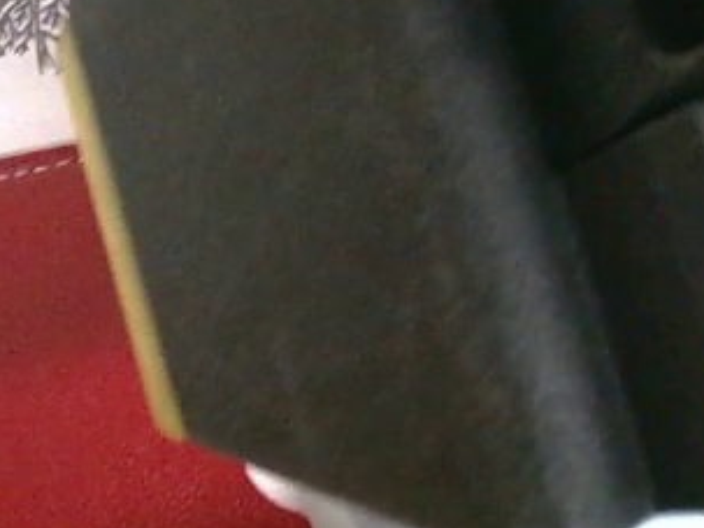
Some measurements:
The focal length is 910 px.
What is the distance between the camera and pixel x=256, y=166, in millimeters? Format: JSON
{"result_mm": 58}

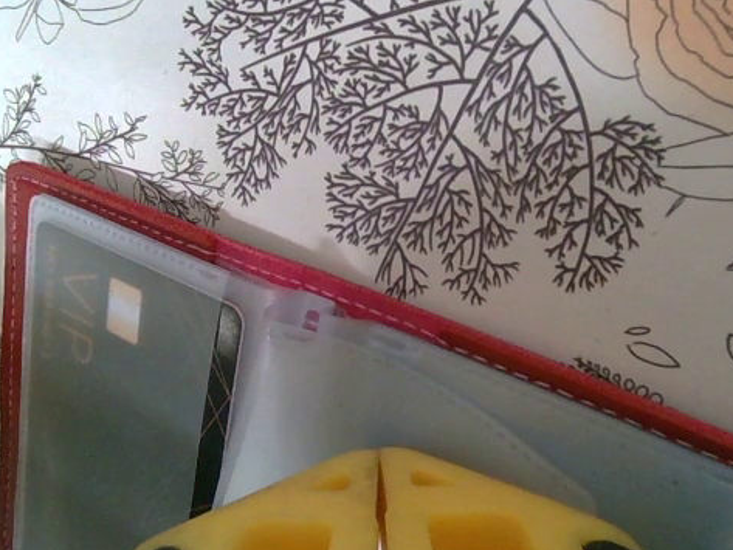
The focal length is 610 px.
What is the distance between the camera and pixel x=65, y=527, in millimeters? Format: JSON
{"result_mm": 135}

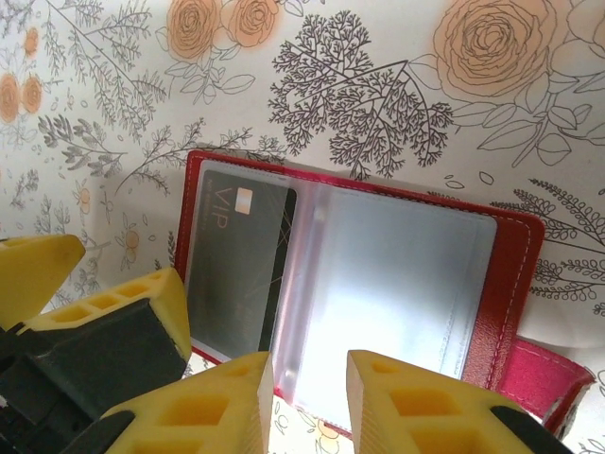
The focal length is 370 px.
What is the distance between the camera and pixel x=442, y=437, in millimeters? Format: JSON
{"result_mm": 58}

